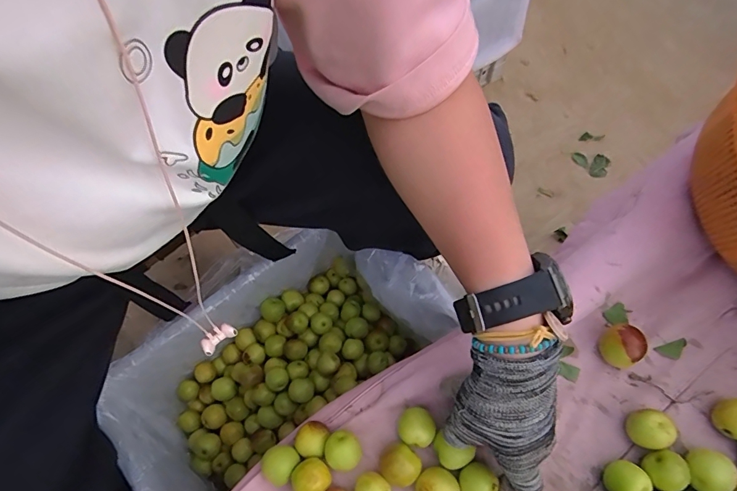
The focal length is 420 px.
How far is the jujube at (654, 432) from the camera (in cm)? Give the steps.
Edge pixels: (624, 429), (677, 429)
Real size ≈ 4.2 cm
Apparent size = 677 − 624 = 53 px
Depth = focal length × real size / apparent size = 420 × 4.2 / 53 = 33.3 cm
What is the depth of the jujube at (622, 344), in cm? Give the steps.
Edge pixels: (597, 346), (647, 346)
Real size ≈ 4.3 cm
Apparent size = 647 − 597 = 50 px
Depth = focal length × real size / apparent size = 420 × 4.3 / 50 = 36.1 cm
